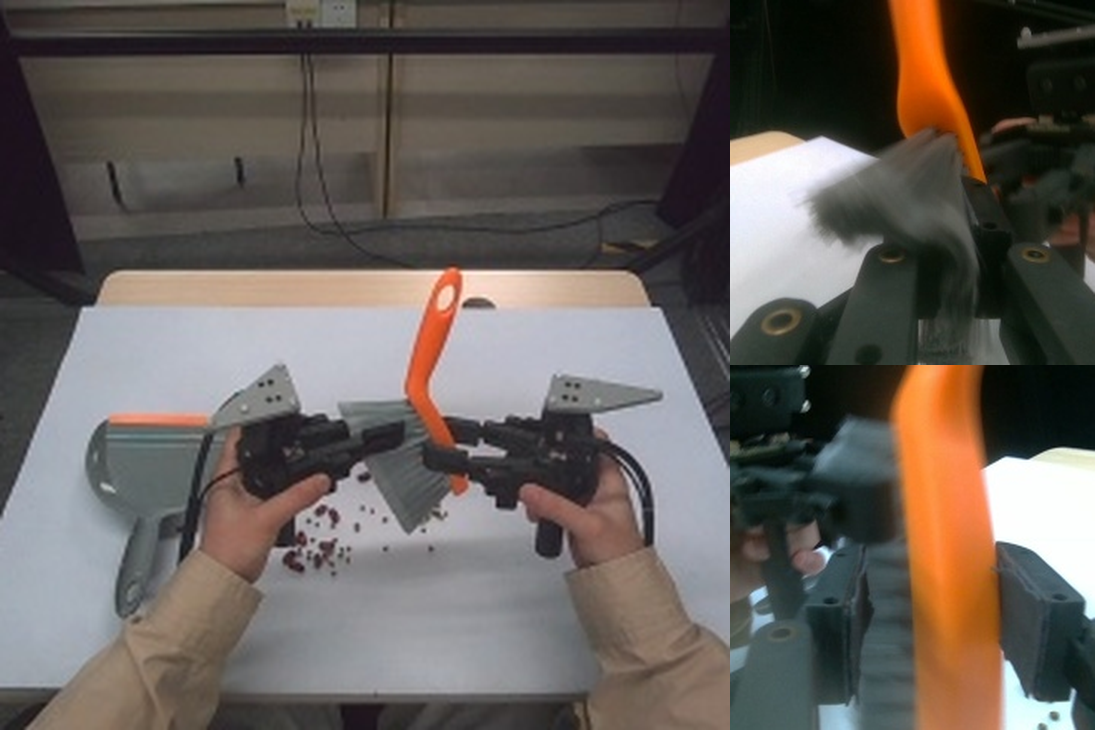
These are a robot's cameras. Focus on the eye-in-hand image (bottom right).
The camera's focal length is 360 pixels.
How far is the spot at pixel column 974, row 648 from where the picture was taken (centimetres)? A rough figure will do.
8 centimetres
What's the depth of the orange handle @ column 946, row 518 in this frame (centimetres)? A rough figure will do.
8 centimetres
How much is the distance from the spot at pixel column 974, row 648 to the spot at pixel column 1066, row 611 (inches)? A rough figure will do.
1 inch
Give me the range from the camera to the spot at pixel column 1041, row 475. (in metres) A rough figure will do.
0.52 metres
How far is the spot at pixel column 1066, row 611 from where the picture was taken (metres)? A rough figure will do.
0.07 metres
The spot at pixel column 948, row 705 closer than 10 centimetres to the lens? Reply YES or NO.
YES
